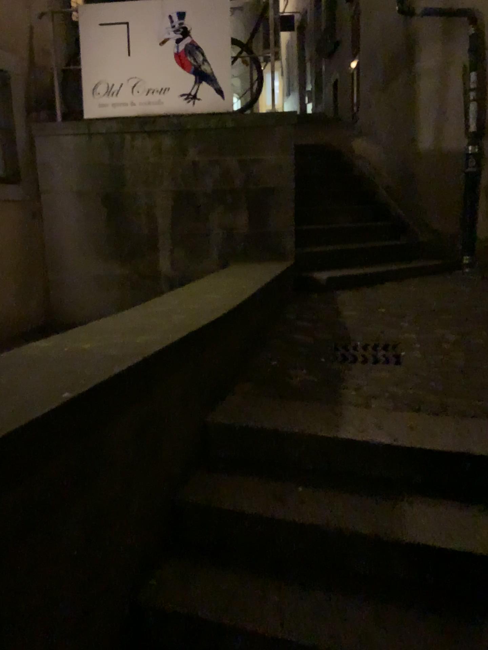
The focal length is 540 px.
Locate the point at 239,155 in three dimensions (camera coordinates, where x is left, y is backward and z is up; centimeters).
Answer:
(3, -447, 135)

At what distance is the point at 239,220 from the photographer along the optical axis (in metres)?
4.56

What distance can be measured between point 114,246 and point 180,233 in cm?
59

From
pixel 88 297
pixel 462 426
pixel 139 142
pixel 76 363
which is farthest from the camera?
pixel 88 297

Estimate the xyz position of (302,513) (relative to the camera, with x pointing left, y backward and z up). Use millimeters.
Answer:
(-192, -1742, -629)

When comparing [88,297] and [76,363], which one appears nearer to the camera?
[76,363]

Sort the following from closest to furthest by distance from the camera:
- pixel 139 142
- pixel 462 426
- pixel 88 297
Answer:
pixel 462 426, pixel 139 142, pixel 88 297

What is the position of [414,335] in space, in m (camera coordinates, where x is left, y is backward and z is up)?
(-1.02, -3.21, -0.10)

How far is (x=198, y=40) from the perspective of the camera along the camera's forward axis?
4410mm

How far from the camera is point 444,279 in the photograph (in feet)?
15.6

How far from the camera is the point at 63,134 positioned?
453 centimetres

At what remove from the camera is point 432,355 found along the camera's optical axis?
2814mm

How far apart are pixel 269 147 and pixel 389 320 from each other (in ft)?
5.97

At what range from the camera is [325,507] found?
1.75 meters

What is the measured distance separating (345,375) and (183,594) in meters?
1.27

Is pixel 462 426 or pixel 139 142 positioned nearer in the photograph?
pixel 462 426

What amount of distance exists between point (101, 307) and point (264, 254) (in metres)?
1.53

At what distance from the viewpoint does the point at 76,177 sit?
181 inches

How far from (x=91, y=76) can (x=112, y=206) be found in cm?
106

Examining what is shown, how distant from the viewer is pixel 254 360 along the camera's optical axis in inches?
110

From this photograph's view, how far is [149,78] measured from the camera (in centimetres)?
446

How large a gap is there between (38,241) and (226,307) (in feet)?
9.12
